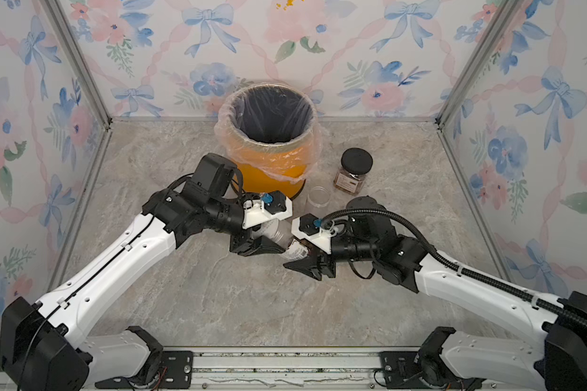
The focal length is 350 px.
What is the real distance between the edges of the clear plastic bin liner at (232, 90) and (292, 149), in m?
0.237
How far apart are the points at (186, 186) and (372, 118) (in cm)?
88.5
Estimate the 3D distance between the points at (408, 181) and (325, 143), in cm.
28.0
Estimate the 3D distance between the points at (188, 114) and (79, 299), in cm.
87.6
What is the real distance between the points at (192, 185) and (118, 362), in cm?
30.6
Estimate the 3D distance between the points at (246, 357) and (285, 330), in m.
0.104
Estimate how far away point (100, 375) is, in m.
0.538
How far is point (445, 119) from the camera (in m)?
1.243
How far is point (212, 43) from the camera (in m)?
1.049
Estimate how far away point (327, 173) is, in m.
1.097
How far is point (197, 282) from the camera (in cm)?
88.3
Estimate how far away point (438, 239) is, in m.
0.957
